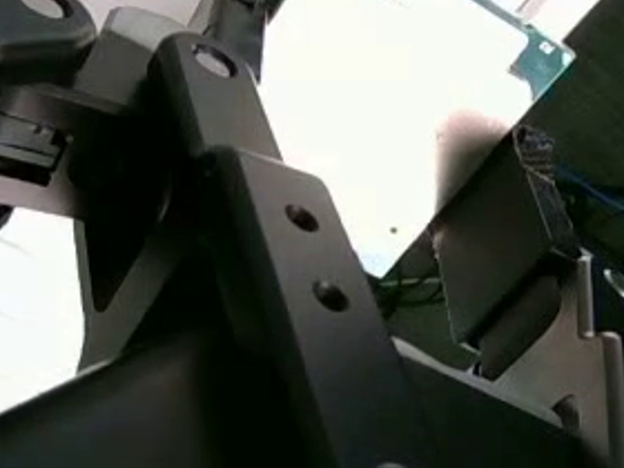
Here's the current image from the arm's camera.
For this image, determine the depth of the cpu at 408,61. (in m) Tell me briefly. Answer: Around 0.147 m.
Is pixel 246,41 or pixel 10,101 the nearer one? Tell me briefly. Answer: pixel 10,101
Q: distance between pixel 221,246 and the cpu at 408,61 (m)? Tell me briefly. Answer: My estimate is 0.068 m.
From where this photo was taken, how far away is pixel 484,192 (m)? Tell me briefly. Answer: About 0.160 m.
